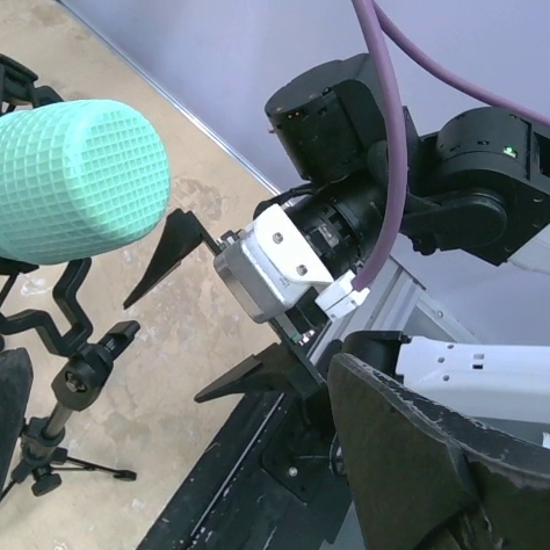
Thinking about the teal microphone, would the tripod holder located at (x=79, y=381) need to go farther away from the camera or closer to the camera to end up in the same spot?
closer
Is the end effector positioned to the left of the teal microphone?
no
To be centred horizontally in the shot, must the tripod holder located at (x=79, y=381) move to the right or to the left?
right
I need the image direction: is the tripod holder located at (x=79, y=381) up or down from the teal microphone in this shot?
down
